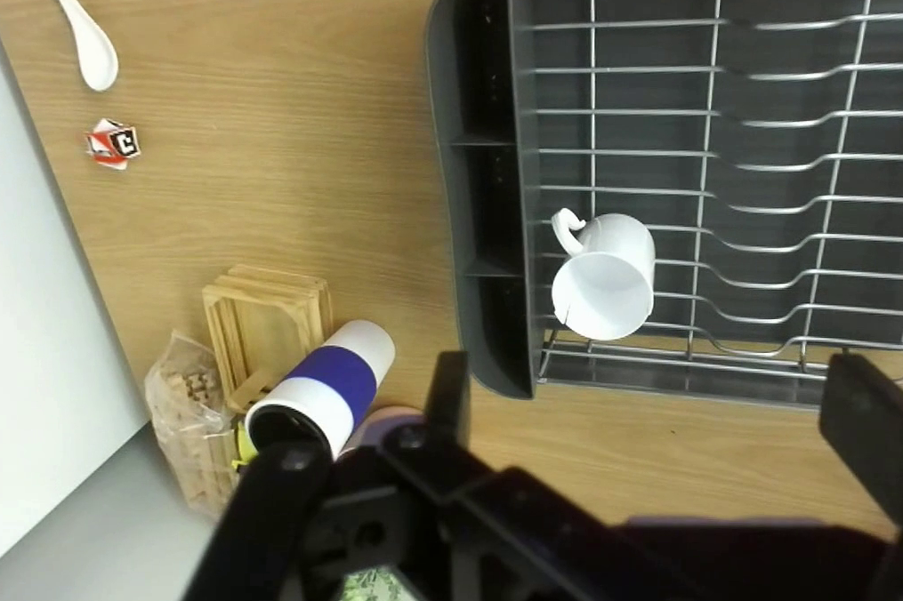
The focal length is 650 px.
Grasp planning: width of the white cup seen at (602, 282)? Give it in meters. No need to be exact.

approx. 0.07 m

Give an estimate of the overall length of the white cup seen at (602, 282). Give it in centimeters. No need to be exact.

approx. 10 cm

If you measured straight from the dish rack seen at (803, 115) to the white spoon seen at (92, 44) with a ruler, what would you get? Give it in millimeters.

approx. 623 mm

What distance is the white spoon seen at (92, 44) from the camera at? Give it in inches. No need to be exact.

approx. 24 in

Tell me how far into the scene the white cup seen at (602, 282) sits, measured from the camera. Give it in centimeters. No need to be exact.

approx. 47 cm

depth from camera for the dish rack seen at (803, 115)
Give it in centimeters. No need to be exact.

approx. 47 cm

